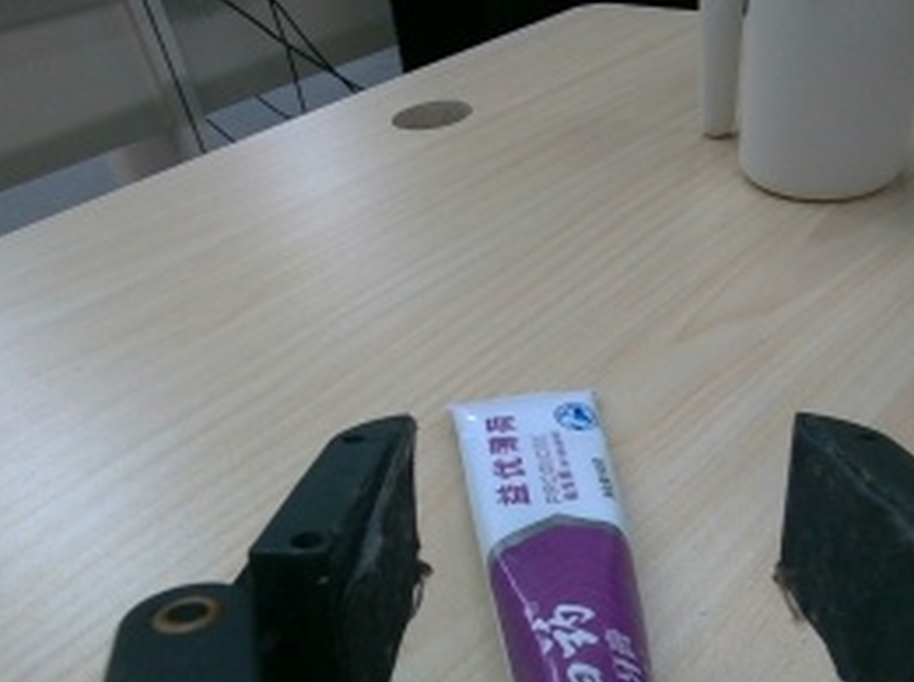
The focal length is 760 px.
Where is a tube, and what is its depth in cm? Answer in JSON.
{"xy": [562, 592], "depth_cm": 15.7}
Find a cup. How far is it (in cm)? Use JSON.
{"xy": [831, 82], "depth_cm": 28.6}
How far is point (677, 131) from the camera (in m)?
0.396
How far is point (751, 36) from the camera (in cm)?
30.0
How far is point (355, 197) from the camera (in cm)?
37.5
